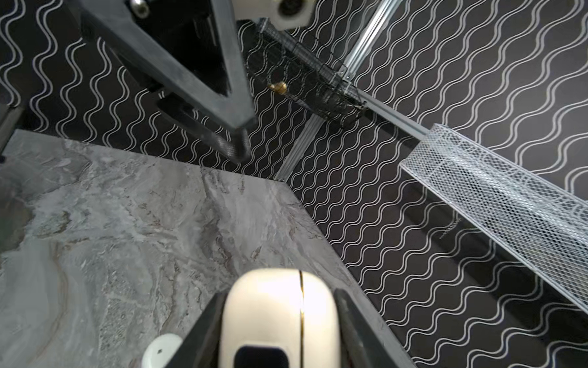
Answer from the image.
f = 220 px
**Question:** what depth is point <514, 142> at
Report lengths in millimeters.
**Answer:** 506 mm

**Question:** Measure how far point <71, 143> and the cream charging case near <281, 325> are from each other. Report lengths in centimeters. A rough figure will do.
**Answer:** 57 cm

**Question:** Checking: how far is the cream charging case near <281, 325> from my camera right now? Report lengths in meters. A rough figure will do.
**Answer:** 0.08 m

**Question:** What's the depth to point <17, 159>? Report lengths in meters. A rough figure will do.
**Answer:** 0.33 m

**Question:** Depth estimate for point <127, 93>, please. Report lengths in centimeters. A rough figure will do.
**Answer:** 48 cm

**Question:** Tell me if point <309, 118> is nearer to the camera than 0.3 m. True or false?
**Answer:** False

